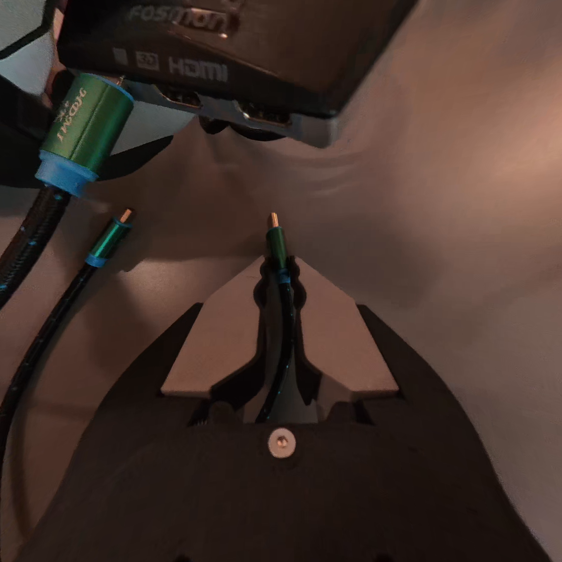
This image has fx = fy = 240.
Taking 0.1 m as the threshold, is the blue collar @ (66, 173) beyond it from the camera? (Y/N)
N
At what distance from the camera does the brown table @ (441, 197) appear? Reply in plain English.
The brown table @ (441, 197) sits 0.164 m from the camera.
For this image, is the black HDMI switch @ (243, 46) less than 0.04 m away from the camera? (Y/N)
N
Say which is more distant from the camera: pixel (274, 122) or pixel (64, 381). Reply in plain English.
In terms of distance to the camera, between pixel (274, 122) and pixel (64, 381) the larger belongs to pixel (64, 381).
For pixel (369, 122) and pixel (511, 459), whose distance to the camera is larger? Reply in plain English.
Of the pair pixel (369, 122) and pixel (511, 459), the one farther out is pixel (369, 122).
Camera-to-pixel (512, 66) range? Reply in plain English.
In camera coordinates, pixel (512, 66) has a depth of 0.184 m.
